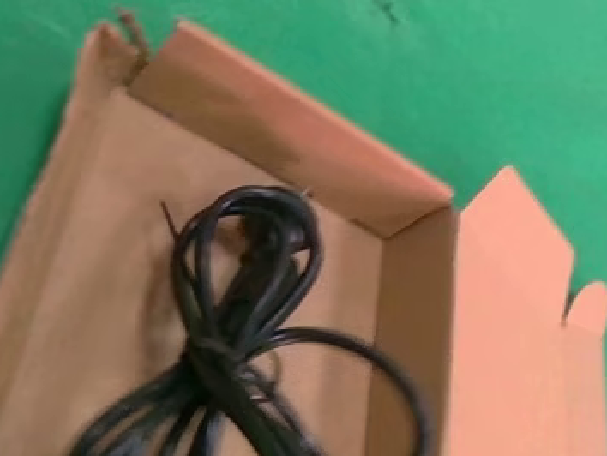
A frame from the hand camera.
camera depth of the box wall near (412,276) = 37.0 centimeters
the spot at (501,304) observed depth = 39.5 centimeters
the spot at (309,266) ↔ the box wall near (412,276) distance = 7.8 centimeters
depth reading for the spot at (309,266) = 31.7 centimeters
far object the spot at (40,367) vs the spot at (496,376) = The spot at (496,376)
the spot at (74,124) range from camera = 26.3 centimeters
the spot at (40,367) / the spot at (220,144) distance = 14.2 centimeters
